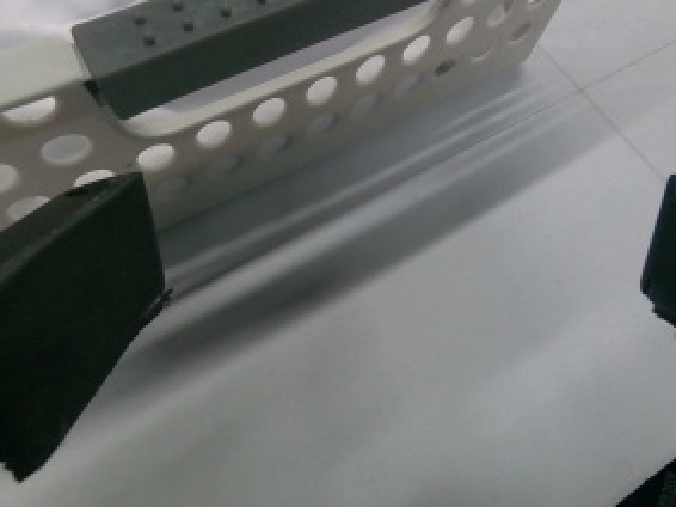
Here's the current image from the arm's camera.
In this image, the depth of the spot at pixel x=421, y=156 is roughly 17.1 cm.
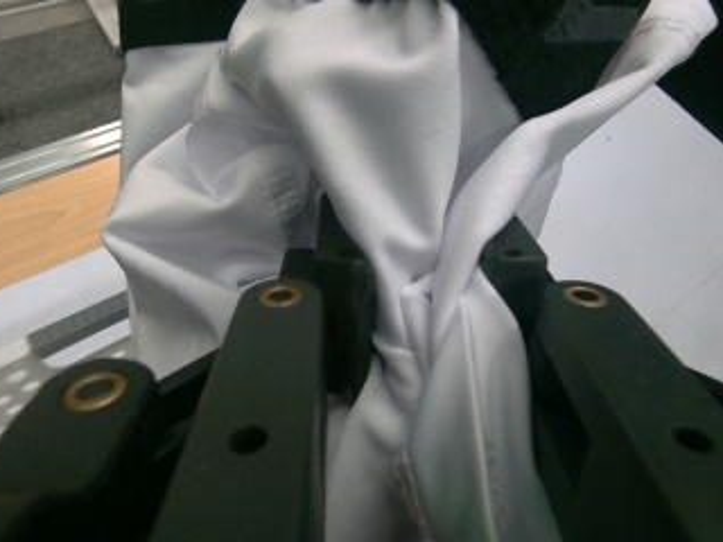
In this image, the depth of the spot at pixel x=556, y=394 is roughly 7.7 cm.
